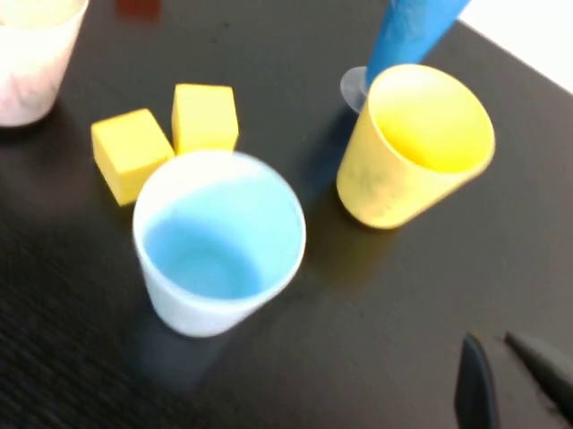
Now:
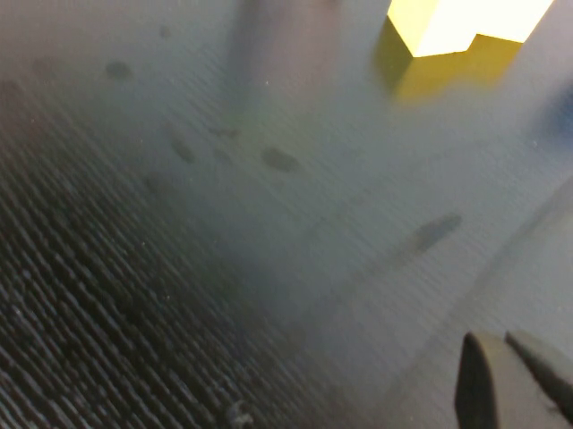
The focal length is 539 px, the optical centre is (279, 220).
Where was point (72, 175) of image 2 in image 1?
out of view
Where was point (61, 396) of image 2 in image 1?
out of view
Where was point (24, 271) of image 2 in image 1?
out of view
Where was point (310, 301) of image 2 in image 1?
out of view
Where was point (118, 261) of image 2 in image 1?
out of view
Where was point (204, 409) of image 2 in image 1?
out of view
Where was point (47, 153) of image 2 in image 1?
out of view
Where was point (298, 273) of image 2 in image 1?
out of view
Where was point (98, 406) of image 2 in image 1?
out of view
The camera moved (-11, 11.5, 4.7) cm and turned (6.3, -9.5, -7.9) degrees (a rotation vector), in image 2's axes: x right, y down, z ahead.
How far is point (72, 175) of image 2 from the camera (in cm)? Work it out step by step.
Match in image 1: out of view, so can't triangulate
Depth: about 20.6 cm
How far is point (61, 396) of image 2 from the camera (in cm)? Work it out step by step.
Match in image 1: out of view, so can't triangulate
Depth: about 16.7 cm
